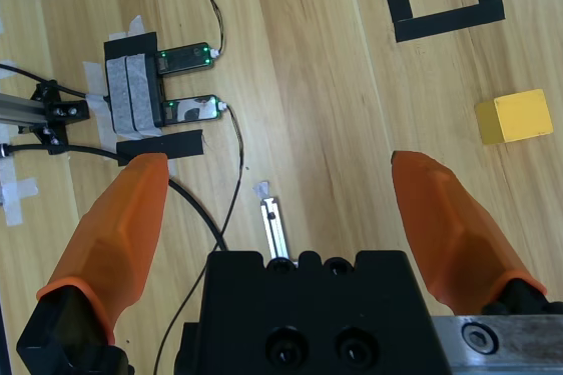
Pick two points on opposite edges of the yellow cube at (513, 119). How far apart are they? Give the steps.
Actual span ≈ 3.9 cm
Opposite edges: (508, 95), (518, 139)
Span in pixels = √((518 - 508)² + (139 - 95)²) = 45 px
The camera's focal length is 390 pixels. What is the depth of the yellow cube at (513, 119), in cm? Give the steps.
Depth = focal length × actual span / span in pixels = 390 × 3.9 / 45 = 33.8 cm
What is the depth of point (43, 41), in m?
0.41
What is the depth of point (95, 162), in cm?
39.7
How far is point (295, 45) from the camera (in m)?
0.38
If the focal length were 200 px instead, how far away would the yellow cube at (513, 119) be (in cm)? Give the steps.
Depth = focal length × actual span / span in pixels = 200 × 3.9 / 45 = 17.3 cm
